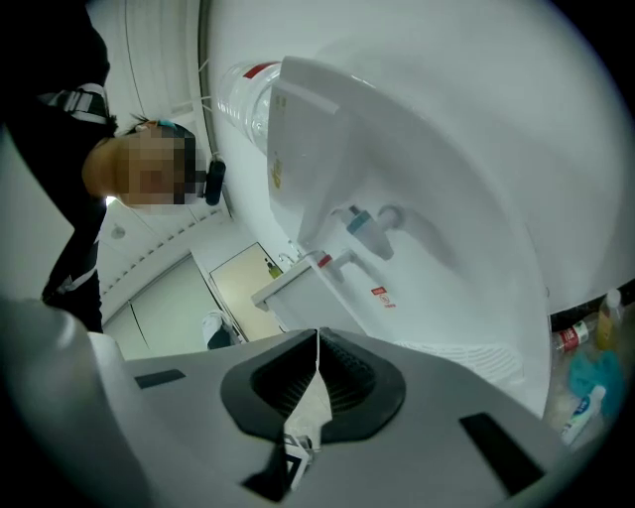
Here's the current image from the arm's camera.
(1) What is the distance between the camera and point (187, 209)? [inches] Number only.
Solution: 79.2
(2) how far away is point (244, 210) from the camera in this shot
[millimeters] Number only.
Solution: 1961
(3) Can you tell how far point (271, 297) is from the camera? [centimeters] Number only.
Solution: 68.5
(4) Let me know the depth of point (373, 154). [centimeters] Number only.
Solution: 11.5
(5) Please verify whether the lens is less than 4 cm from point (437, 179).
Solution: no
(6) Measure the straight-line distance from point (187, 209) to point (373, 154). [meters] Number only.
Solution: 3.032
